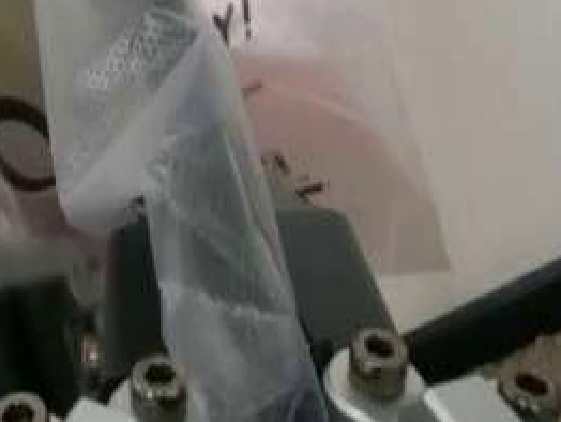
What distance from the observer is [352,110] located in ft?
1.06

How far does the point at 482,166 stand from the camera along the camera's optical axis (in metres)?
0.52

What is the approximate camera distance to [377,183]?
0.33 metres

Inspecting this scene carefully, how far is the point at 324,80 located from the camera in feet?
1.05

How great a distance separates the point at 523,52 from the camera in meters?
0.49

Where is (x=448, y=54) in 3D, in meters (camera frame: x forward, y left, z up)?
(0.478, -0.104, 0.076)

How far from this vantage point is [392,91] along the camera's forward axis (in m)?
0.32

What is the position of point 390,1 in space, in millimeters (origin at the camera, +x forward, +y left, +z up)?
(455, -66, 98)

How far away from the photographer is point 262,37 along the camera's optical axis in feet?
1.05

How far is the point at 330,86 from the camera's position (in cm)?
32.1

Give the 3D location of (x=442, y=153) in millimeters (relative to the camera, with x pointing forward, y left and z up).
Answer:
(507, -106, 30)

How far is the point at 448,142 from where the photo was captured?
0.51 m
